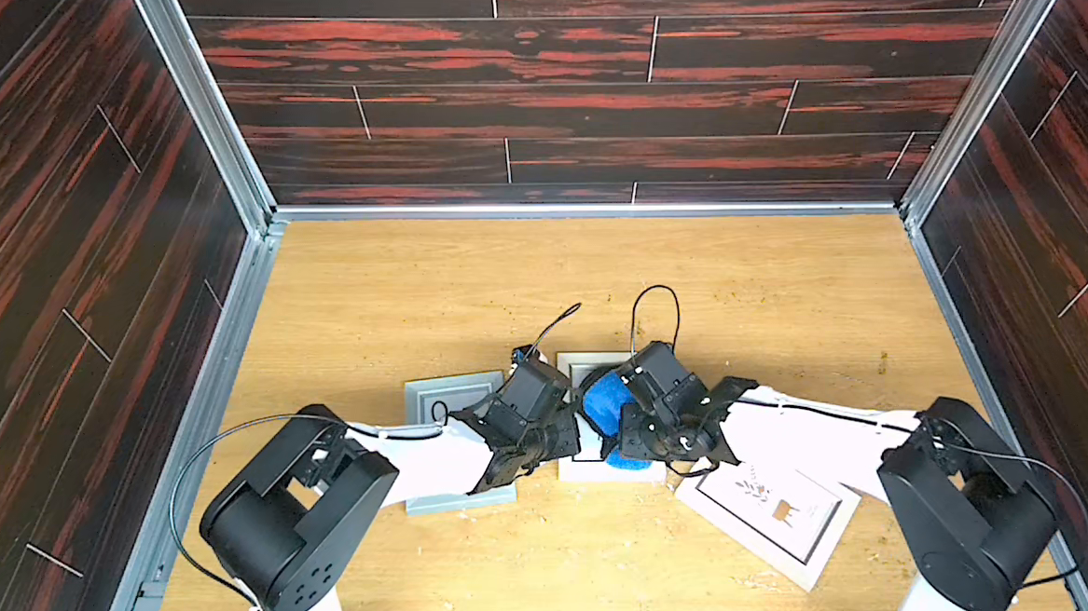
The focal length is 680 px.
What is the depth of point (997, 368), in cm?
103.4
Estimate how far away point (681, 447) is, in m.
0.68
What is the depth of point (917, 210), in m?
1.24
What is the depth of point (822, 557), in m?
0.83
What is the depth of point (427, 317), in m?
1.08
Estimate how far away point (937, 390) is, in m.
1.00
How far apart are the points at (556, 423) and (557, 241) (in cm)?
41.8
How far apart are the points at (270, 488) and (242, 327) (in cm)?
68.3
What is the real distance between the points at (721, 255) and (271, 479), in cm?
85.7
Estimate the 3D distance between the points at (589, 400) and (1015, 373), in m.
0.63
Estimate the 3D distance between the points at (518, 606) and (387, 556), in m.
0.18
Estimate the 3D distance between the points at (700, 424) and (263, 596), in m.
0.40
